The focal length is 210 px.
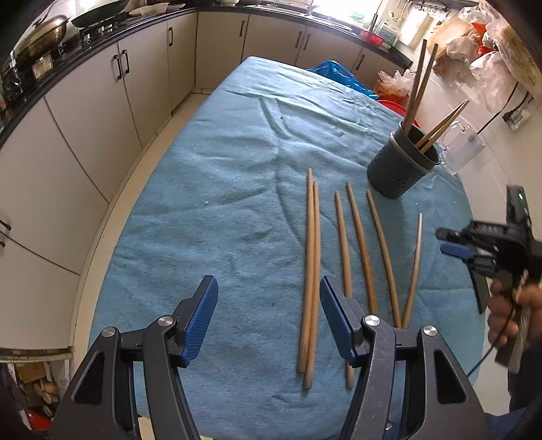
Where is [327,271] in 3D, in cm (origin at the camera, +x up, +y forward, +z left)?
(-5.0, 21.6, -6.3)

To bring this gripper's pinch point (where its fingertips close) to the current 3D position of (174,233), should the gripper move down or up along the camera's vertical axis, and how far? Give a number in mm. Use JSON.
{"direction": "up", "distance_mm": 27}

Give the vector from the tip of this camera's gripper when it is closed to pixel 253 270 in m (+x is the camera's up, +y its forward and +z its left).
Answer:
(-0.009, 0.068, 0.016)

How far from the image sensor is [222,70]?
1.191 m

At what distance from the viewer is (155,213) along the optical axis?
0.197 m

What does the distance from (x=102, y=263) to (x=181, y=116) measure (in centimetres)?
109.1

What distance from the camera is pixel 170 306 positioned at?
0.541ft

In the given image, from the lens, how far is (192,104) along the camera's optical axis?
51.98 inches

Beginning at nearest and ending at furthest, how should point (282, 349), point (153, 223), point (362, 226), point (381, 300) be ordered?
point (282, 349) < point (153, 223) < point (381, 300) < point (362, 226)

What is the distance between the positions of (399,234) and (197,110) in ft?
1.185

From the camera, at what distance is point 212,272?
7.39 inches

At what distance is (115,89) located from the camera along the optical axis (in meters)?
0.556

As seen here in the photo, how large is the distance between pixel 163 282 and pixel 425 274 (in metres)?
0.350

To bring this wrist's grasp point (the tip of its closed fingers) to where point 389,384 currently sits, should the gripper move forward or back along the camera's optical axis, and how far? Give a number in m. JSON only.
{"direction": "back", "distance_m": 0.089}

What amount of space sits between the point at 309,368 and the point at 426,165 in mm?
279

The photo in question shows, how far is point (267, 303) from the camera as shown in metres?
0.188

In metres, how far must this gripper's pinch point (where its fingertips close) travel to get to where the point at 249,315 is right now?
0.070

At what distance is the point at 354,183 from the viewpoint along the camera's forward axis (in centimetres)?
28.2

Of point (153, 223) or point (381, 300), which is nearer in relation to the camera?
point (153, 223)

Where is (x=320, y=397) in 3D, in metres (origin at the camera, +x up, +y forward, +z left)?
(-0.172, 0.151, -0.051)

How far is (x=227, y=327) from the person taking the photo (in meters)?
0.169

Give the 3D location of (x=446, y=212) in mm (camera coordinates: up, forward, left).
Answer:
(30, 331, -387)

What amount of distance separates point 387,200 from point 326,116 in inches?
7.48

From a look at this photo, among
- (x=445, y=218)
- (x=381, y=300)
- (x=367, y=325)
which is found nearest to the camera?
(x=367, y=325)

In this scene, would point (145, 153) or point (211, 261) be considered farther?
point (145, 153)

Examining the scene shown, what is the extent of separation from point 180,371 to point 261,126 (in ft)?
1.068
